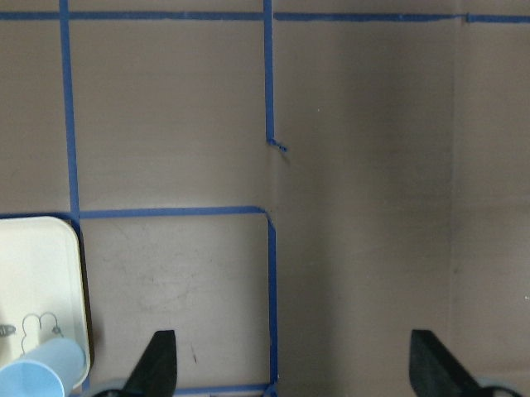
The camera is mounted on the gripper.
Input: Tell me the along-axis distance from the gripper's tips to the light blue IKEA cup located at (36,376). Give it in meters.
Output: 0.277 meters.
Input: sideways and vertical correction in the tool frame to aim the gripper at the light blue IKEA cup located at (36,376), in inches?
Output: Left: 11.5 inches, down: 7.4 inches.
